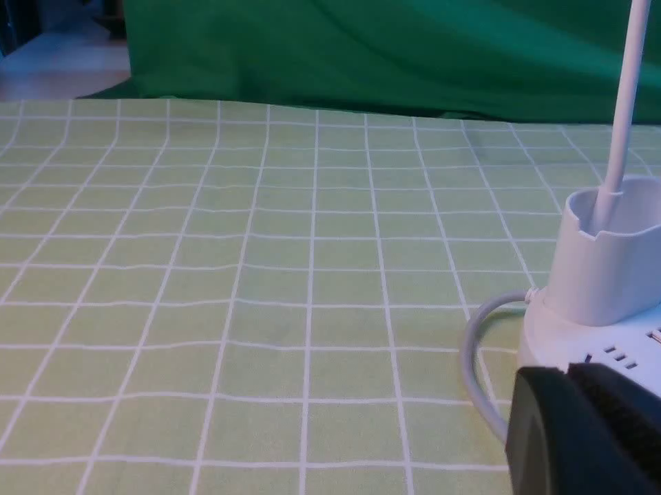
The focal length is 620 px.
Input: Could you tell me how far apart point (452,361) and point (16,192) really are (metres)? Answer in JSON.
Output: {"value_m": 0.375}
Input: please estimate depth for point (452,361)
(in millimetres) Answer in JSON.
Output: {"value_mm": 343}
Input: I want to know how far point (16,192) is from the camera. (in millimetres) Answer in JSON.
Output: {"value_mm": 505}
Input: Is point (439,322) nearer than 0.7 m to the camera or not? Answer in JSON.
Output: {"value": true}
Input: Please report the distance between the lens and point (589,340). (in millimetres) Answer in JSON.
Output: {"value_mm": 310}
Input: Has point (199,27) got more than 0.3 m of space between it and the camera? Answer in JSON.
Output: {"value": true}
